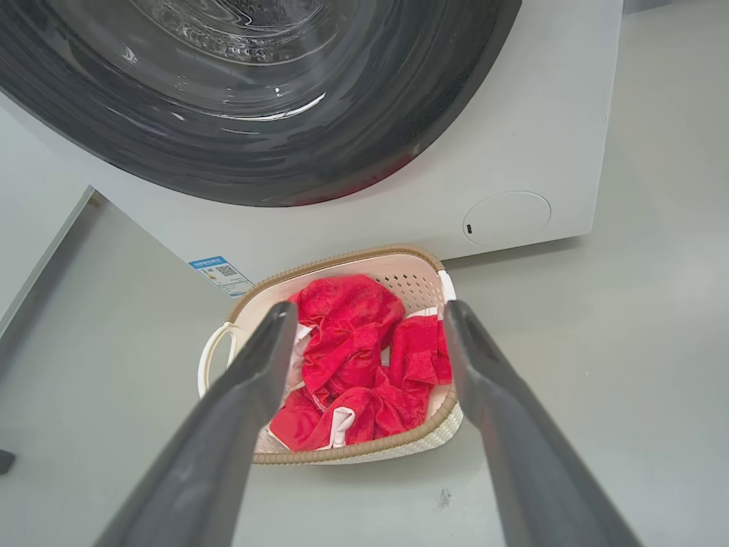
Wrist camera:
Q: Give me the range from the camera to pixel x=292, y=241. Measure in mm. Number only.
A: 559
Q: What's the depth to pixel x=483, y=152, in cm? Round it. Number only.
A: 43
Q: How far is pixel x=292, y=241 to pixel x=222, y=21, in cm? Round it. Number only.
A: 27
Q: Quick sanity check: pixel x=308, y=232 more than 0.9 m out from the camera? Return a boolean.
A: false
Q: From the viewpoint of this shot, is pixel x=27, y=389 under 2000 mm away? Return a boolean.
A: true
